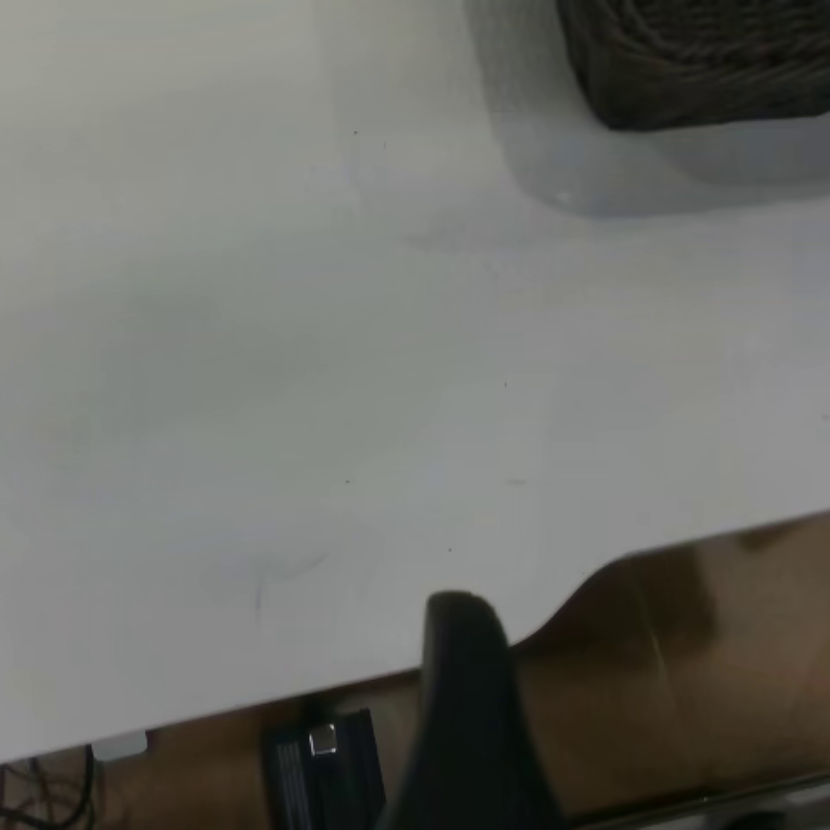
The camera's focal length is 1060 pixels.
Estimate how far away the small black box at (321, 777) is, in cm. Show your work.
Actual span ≈ 11.8 cm
Endpoints: (267, 787), (379, 767)
Span in pixels = √((379 − 267)² + (787 − 767)²) = 114 px
Distance from the camera = focal length × actual span / span in pixels = 1060 × 11.8 / 114 = 109.7 cm
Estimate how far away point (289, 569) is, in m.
0.410
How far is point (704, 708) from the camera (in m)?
1.149
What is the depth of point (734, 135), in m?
0.461
